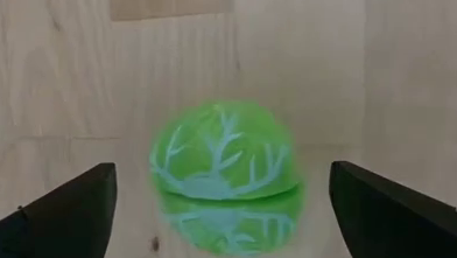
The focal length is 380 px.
Measured at the fingertips, my distance to the green ball is 0.2cm.
